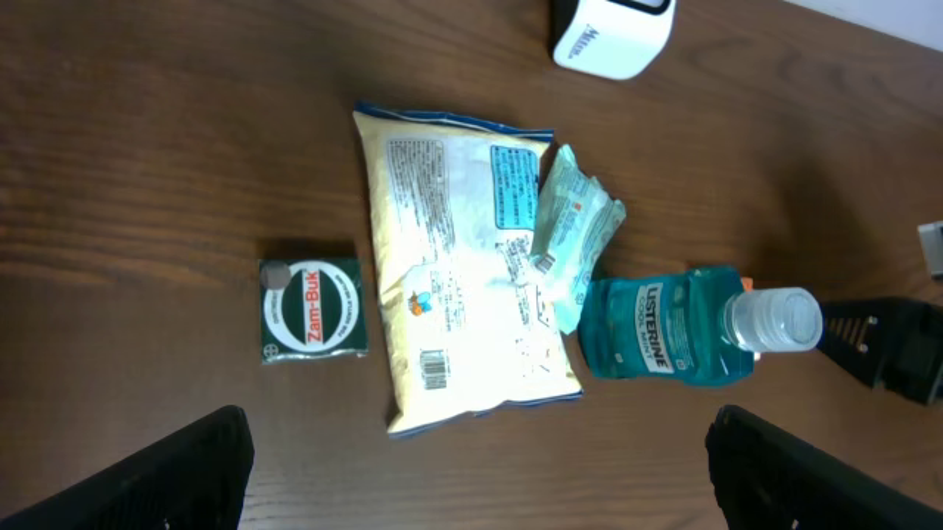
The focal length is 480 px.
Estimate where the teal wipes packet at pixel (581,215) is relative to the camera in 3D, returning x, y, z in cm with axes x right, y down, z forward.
(7.9, -3.8, 36.0)
